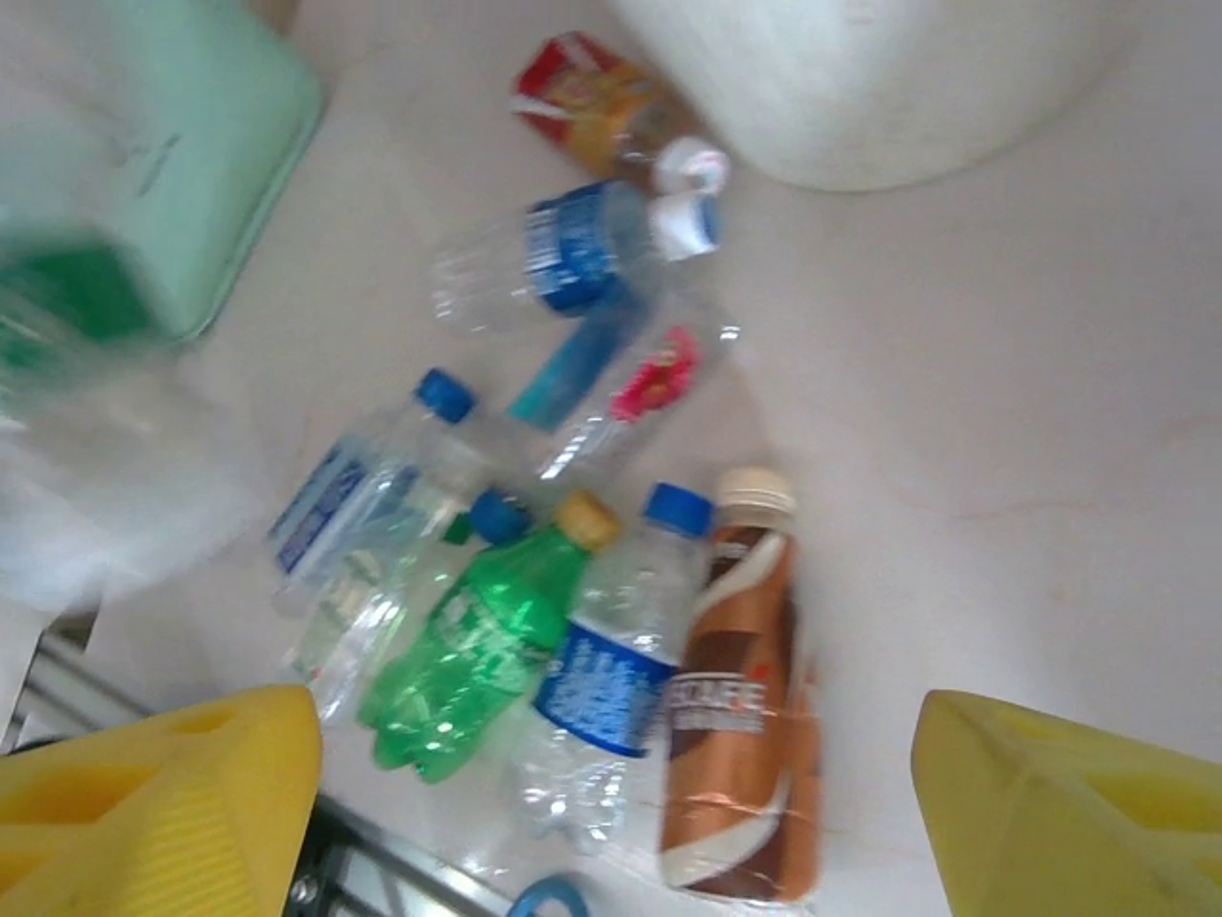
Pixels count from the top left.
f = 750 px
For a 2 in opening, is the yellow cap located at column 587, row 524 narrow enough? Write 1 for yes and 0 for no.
1
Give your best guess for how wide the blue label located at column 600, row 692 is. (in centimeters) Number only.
4.7
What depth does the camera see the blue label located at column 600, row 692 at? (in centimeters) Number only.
30.1
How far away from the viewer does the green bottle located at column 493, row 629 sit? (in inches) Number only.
13.1
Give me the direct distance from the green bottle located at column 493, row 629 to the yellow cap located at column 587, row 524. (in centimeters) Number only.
6.2
